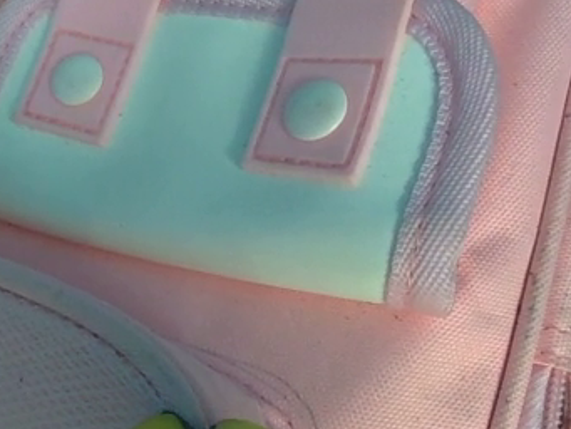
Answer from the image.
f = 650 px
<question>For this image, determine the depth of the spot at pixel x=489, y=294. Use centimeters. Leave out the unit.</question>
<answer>12.7</answer>
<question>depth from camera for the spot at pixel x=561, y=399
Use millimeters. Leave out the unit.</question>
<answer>130</answer>
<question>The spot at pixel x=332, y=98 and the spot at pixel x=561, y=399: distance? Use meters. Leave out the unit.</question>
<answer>0.071</answer>
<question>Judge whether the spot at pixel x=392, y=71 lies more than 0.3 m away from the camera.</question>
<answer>No</answer>
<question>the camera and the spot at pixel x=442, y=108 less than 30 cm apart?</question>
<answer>Yes</answer>
